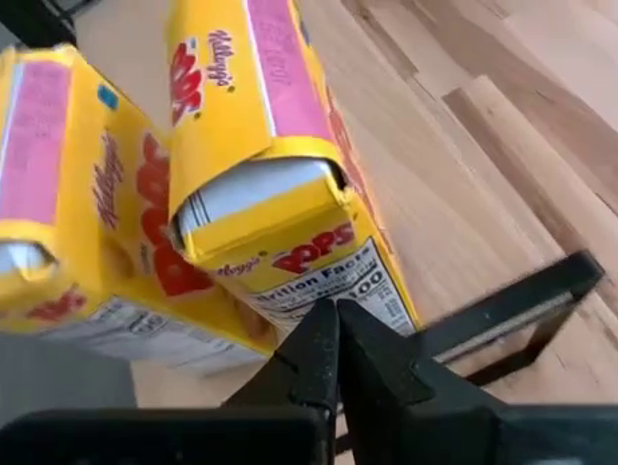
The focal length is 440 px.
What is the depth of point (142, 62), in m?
0.330
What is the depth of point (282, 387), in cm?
6.3
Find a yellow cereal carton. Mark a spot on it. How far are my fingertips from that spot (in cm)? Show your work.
Where the fingertips would meet: at (340, 317), depth ≈ 10.9 cm
Yellow cereal carton: at (56, 267), depth ≈ 9.7 cm
Forward = object depth − fingertip depth = 9.7 − 10.9 = -1.2 cm
Right of the fingertips ≈ -6.5 cm
Down from the fingertips ≈ -1.3 cm
Distance = √(forward² + right² + down²) = √((-1.2)² + (-6.5)² + (-1.3)²) = 6.7 cm
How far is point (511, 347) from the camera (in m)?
0.302
